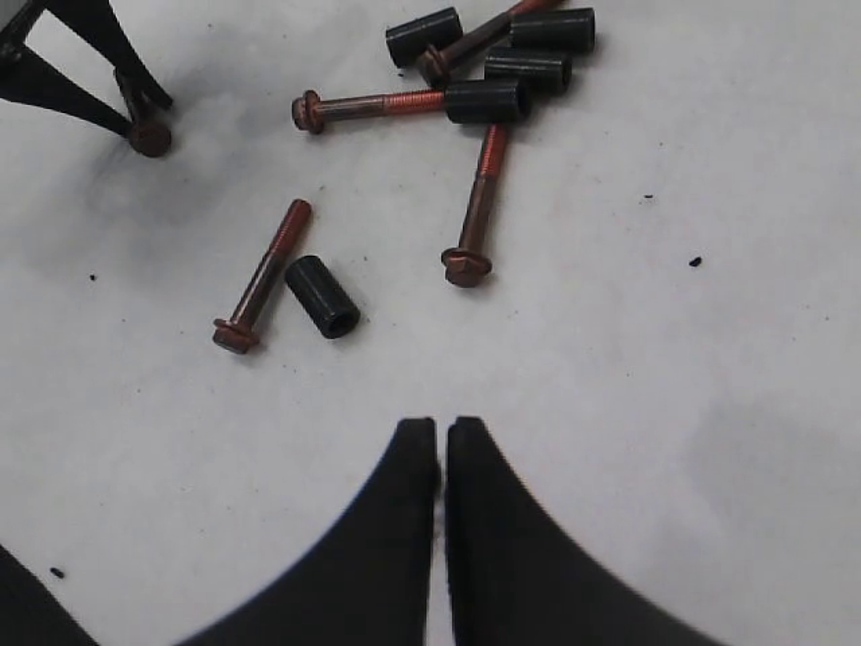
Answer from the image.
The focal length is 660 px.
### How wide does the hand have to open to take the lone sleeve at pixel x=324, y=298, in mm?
17 millimetres.

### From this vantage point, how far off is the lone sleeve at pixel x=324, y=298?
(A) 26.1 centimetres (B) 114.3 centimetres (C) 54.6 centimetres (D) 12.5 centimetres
(A) 26.1 centimetres

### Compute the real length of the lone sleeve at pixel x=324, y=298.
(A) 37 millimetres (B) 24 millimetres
(A) 37 millimetres

